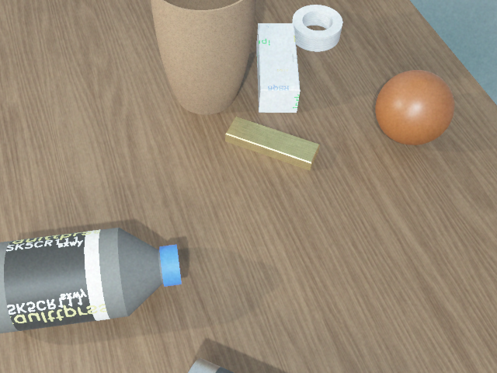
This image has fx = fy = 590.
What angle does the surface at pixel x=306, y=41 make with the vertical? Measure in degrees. 0°
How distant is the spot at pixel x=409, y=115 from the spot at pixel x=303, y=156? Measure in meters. 0.096 m
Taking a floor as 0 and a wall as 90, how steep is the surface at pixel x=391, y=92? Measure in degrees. 50°
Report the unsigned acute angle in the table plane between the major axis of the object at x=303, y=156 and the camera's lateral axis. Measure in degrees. 23°
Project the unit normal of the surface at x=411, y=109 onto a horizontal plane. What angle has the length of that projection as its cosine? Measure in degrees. 40°
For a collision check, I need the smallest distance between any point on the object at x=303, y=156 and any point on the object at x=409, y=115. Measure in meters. 0.056 m
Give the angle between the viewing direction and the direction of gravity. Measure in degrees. 35°
